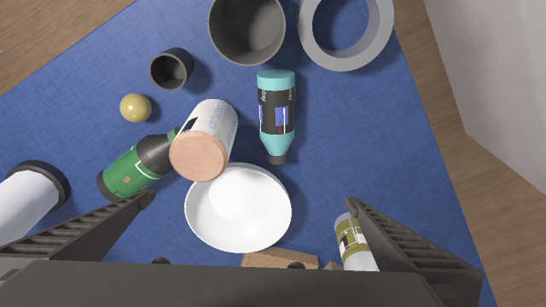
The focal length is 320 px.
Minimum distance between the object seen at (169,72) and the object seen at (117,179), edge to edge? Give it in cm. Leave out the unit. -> 5.8
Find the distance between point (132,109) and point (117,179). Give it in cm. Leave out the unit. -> 10.3
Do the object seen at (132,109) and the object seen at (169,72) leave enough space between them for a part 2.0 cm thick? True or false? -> True.
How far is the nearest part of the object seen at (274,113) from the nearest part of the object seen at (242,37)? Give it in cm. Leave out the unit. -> 2.4
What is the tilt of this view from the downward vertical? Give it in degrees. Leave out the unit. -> 28
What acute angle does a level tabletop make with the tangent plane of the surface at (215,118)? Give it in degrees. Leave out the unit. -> 90
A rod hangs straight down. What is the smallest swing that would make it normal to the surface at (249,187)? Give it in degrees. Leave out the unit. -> 0
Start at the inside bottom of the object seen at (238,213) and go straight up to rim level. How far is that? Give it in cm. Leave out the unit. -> 4.2
